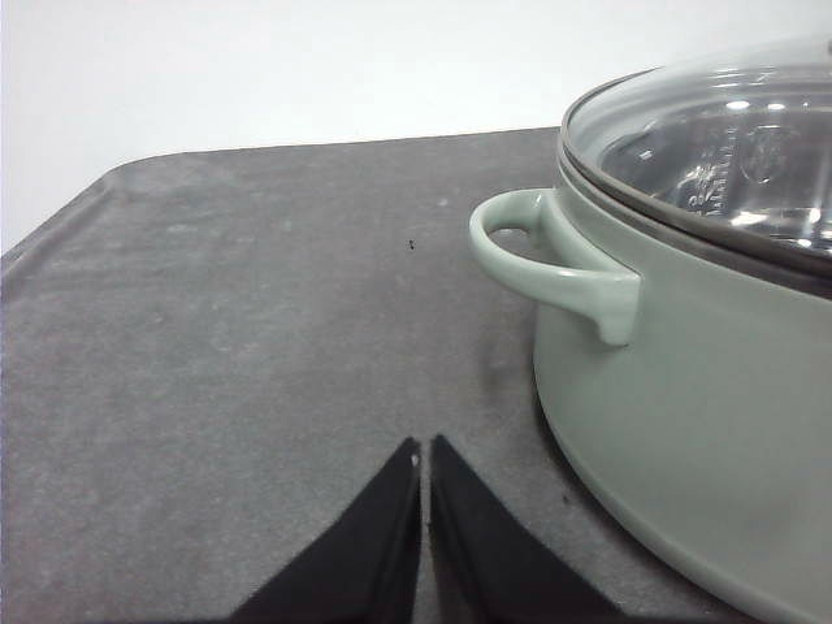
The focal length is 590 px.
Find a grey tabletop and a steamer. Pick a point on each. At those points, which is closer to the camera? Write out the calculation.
Grey tabletop: pixel (248, 338), depth ≈ 38.2 cm
Steamer: pixel (689, 391), depth ≈ 16.7 cm
Compare the depths: 16.7 < 38.2
Answer: steamer
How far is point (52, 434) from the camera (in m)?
0.316
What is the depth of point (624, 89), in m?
0.276
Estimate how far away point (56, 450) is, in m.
0.306
